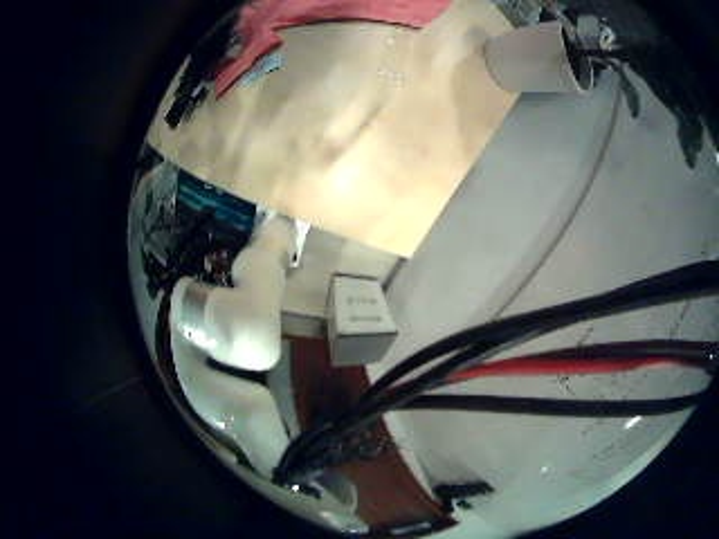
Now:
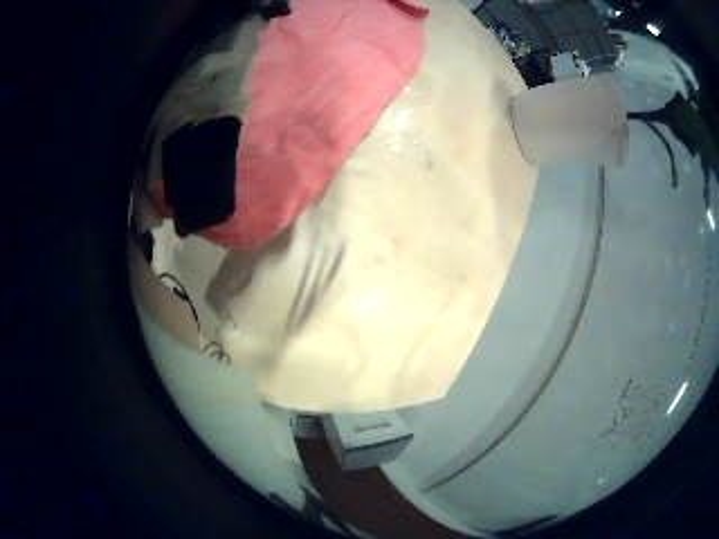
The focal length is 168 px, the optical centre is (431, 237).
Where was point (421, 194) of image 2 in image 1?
[398, 95]
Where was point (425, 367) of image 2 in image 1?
[396, 214]
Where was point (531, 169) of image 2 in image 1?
[505, 93]
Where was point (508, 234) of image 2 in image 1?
[473, 136]
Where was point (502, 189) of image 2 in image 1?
[467, 101]
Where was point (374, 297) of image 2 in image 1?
[366, 146]
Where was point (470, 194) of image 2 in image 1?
[435, 99]
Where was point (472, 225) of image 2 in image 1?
[436, 119]
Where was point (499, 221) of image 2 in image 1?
[463, 123]
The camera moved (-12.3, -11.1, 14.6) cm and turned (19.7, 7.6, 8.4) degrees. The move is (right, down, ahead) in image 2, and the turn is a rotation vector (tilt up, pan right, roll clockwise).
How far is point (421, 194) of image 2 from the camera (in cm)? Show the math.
In image 1: (398, 95)
Lens distortion: too large to triangulate
Depth ≈ 17.7 cm
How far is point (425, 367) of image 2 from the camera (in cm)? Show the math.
In image 1: (396, 214)
Lens distortion: too large to triangulate
Depth ≈ 22.7 cm
